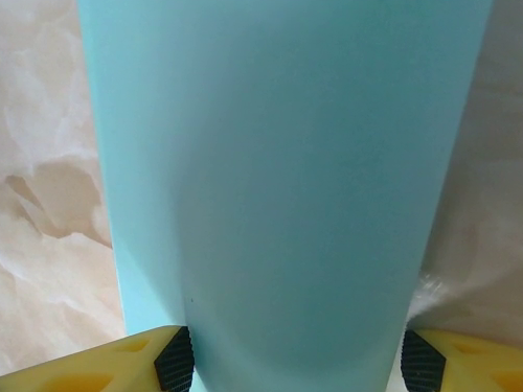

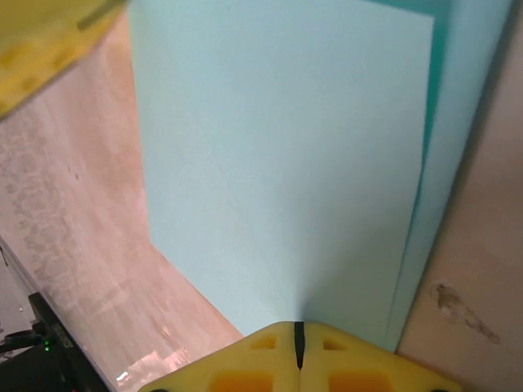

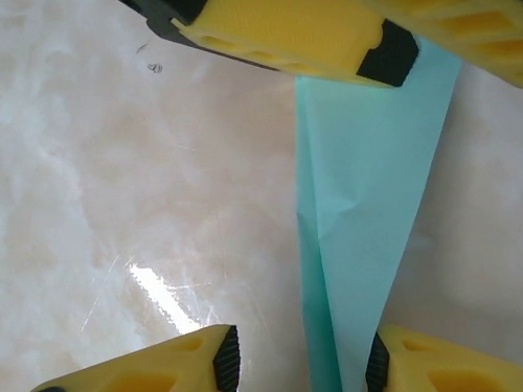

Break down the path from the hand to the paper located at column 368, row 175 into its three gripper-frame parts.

The gripper-frame move from the fingertips to the paper located at column 368, row 175 is 0.8 in right, 1.0 in up and 1.6 in forward.

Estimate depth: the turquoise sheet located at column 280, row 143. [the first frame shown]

The camera is separated from the turquoise sheet located at column 280, row 143 by 3.1 in.

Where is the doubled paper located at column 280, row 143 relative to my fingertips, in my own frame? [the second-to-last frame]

For the tool tip to get to the doubled paper located at column 280, row 143, move it 0.2 in left, 1.8 in up and 0.3 in forward.

